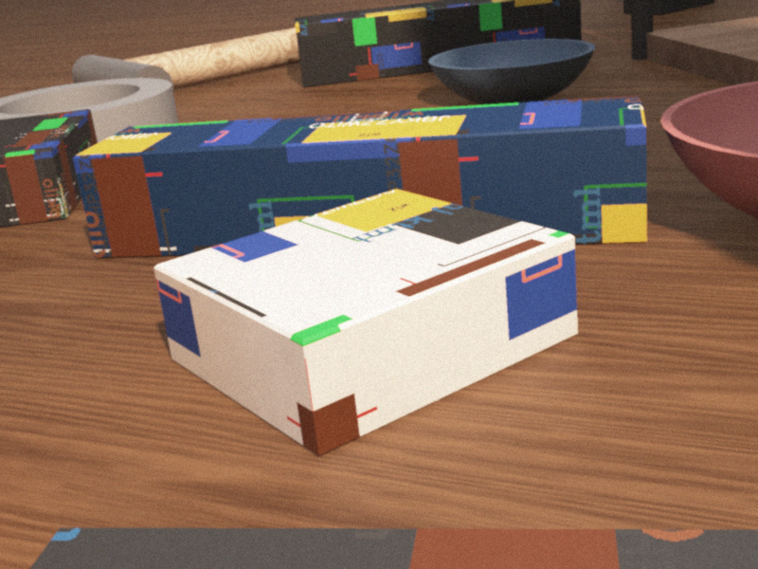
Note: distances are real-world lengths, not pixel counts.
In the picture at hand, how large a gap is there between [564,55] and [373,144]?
0.268 metres

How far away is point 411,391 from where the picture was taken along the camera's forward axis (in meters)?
0.220

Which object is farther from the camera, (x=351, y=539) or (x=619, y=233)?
(x=619, y=233)

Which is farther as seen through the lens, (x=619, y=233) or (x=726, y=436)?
(x=619, y=233)

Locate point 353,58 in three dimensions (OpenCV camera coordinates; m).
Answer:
(-0.016, -0.144, 0.629)

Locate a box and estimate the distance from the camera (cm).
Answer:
[367,311], 20.9 cm

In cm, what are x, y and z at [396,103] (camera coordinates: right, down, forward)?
(1.0, -10.1, 55.3)

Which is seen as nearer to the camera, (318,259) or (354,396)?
(354,396)

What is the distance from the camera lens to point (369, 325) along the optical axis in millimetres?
208

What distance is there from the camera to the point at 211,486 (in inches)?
7.99

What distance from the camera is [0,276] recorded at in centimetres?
34.4

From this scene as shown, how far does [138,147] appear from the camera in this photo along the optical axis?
338mm

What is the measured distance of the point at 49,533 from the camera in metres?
0.193

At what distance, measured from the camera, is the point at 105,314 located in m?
0.300

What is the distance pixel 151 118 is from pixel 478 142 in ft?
0.862

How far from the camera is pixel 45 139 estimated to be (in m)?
0.410

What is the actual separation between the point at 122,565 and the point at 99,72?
0.574 meters

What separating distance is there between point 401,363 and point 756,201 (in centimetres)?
12.9
